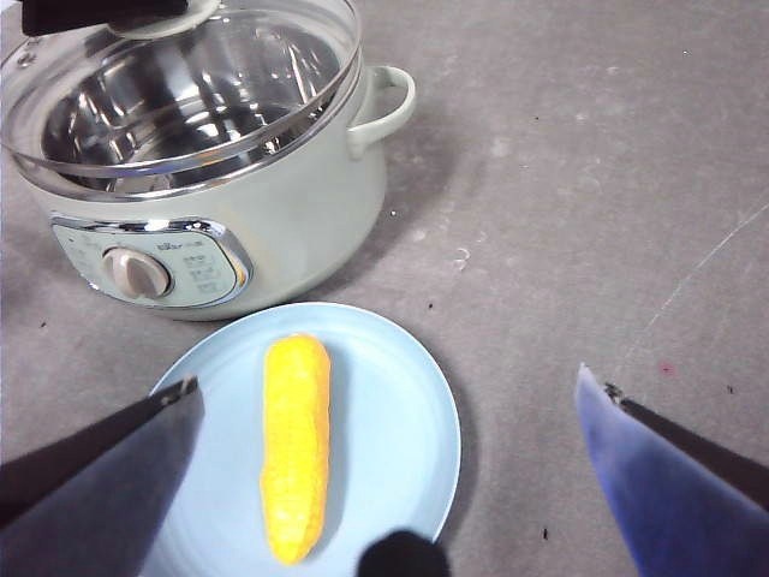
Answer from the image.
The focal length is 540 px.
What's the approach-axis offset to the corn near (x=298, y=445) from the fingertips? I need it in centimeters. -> Roughly 13.5 cm ahead of the tips.
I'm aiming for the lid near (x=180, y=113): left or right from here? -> From what I can see, left.
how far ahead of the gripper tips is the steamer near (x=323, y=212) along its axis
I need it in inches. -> Something like 9.1 in.
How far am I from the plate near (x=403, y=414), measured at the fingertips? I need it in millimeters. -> I estimate 214 mm.
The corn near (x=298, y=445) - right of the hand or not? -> no
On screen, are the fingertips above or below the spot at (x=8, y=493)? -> The fingertips appear above the spot at (x=8, y=493) in the frame.
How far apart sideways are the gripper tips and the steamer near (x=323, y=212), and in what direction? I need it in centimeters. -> Best guess: 4.5 cm to the left.
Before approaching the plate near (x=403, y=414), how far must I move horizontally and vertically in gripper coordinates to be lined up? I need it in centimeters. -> Move the gripper 0.6 cm to the right and 12.5 cm down.
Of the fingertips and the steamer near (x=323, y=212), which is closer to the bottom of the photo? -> The fingertips are closer to the bottom edge than the steamer near (x=323, y=212).
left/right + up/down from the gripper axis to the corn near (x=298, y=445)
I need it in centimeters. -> The alignment correction needed for the corn near (x=298, y=445) in the gripper's own frame is 5.3 cm to the left and 12.0 cm down.
